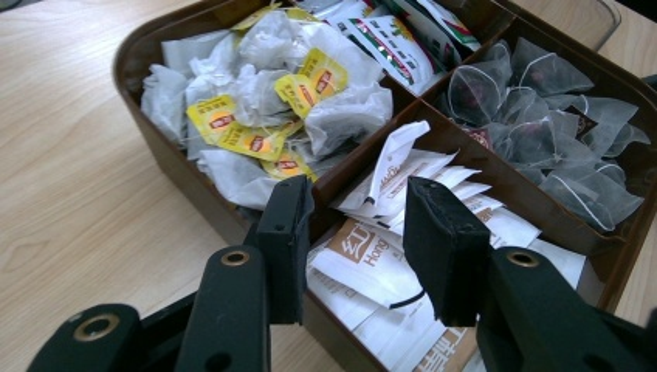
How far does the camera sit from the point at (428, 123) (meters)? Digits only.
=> 0.200
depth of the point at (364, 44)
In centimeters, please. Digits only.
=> 20.8
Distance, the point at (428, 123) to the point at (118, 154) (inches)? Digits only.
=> 7.5
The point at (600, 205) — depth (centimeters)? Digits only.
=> 18.1
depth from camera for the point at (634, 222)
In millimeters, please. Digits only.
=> 166
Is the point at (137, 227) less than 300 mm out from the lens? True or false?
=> True
